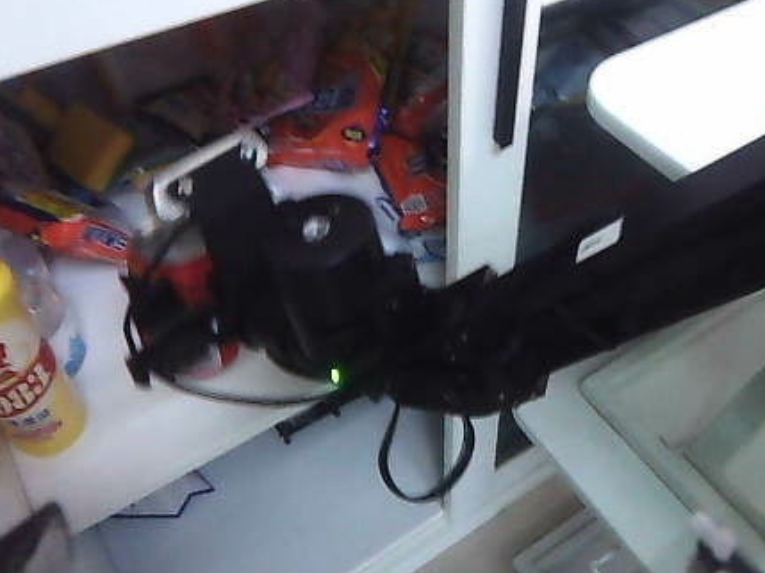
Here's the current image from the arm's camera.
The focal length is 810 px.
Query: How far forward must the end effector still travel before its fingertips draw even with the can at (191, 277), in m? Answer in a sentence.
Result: Along the tool axis, the can at (191, 277) sits beyond the tool tip by 0.349 m.
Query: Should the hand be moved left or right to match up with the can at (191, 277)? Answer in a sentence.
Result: The can at (191, 277) is positioned to the gripper's left.
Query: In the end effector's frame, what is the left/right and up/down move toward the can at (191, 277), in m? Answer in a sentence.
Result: To line the gripper up with the can at (191, 277) in its own frame, it should move 0.155 m to the left and 0.190 m down.
